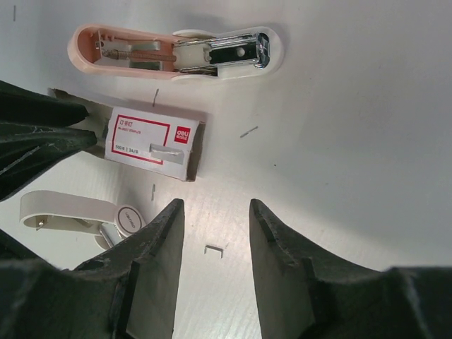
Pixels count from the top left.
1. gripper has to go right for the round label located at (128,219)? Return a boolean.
false
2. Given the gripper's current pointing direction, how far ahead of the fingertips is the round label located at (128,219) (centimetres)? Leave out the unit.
2.8
